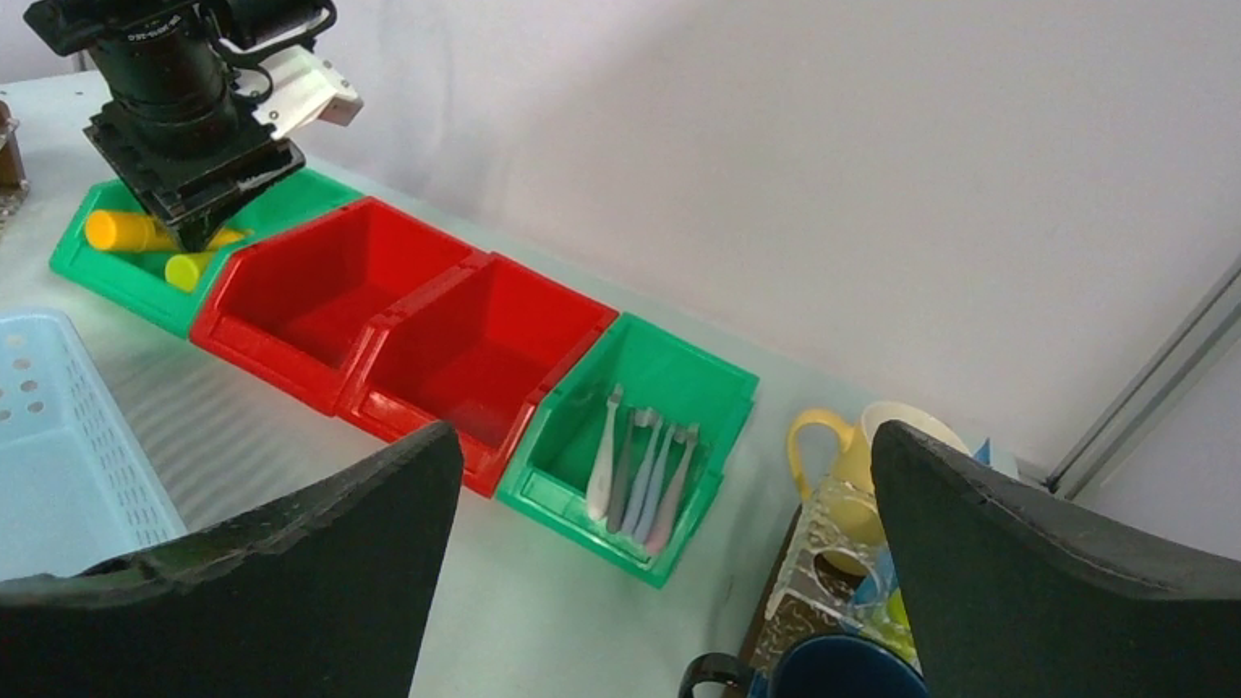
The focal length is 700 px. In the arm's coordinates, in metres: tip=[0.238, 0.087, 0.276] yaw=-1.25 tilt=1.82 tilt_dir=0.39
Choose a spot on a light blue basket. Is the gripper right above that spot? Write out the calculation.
Light blue basket: pixel (70, 497)
Going straight down, the gripper lands: below the picture
Offset right in the picture ≈ -0.272 m
Offset up in the picture ≈ 0.152 m
Picture right, in the arm's axes = (cos(yaw), sin(yaw)) = (cos(-1.25), sin(-1.25)) = (0.315, -0.949)
Picture up, in the arm's axes = (-sin(yaw), cos(yaw)) = (0.949, 0.315)
Move = offset right * picture right + offset up * picture up = -0.272 * (0.315, -0.949) + 0.152 * (0.949, 0.315) = (0.059, 0.306) m
New position = tip + move = (0.238, 0.087) + (0.059, 0.306) = (0.297, 0.393) m
Distance to move = sqrt(0.059^2 + 0.306^2) = 0.312 m
Lined up (within 0.02 m)? 0.312 >= 0.02, so no
